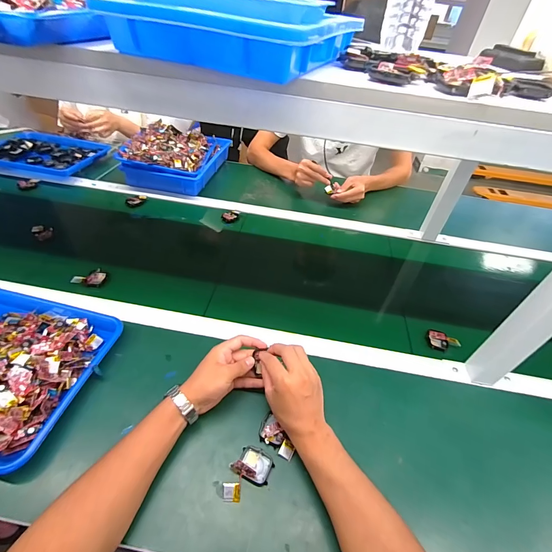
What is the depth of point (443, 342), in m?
0.598
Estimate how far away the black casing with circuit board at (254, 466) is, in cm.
42.2
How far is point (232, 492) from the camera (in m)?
0.396
